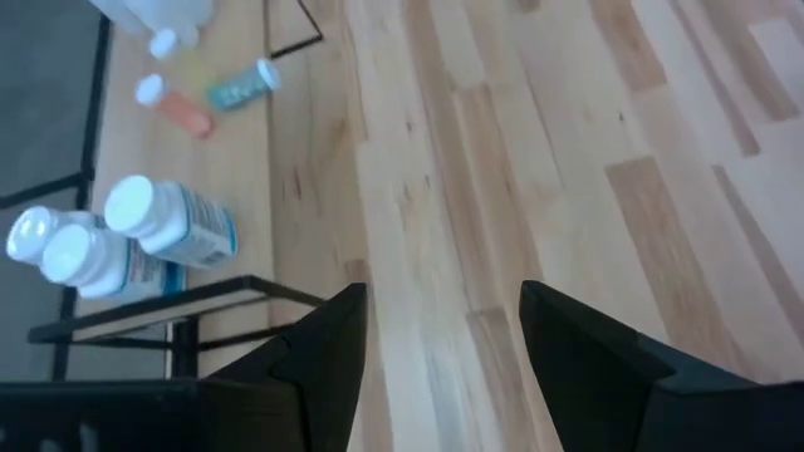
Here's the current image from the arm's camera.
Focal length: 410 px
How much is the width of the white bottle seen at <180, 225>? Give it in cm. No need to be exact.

about 5 cm

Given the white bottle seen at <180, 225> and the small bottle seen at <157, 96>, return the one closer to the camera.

the white bottle

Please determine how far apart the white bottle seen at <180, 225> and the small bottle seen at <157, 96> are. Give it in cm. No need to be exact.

about 13 cm

